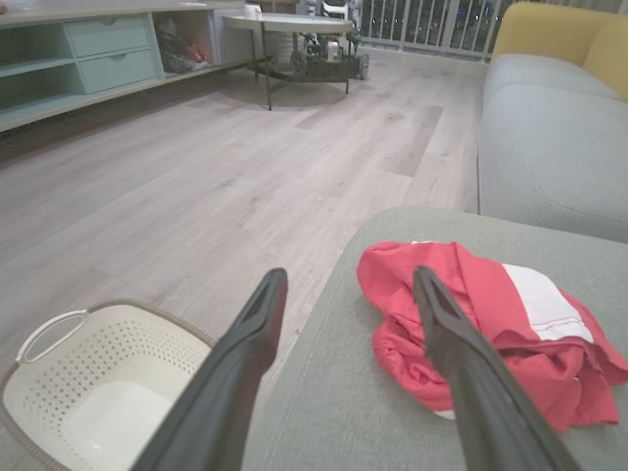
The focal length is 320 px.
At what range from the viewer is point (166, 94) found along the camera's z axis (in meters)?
2.301

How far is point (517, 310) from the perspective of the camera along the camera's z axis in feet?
0.737

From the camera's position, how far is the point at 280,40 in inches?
119.61

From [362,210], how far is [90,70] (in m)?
1.453

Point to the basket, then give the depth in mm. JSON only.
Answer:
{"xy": [144, 347], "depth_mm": 646}

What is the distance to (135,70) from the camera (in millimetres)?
1780

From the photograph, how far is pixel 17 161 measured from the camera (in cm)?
144.0

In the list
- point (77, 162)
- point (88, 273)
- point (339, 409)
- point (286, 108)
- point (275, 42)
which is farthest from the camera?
point (275, 42)

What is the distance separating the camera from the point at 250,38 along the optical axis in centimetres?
240.8

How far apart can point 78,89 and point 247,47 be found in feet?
4.069

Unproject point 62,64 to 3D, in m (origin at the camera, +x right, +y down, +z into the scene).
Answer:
(-1.087, -0.742, 1.472)

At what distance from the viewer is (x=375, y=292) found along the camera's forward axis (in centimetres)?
29.2

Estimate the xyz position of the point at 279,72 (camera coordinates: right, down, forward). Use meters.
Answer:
(-0.269, -1.290, 2.605)

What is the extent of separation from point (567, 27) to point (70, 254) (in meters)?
3.083

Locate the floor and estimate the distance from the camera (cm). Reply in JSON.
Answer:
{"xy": [125, 197], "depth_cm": 119.5}

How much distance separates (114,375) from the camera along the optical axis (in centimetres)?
63.1

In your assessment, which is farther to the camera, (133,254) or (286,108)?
(286,108)

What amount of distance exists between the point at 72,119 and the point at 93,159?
2.080 ft

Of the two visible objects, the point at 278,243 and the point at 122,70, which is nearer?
the point at 278,243
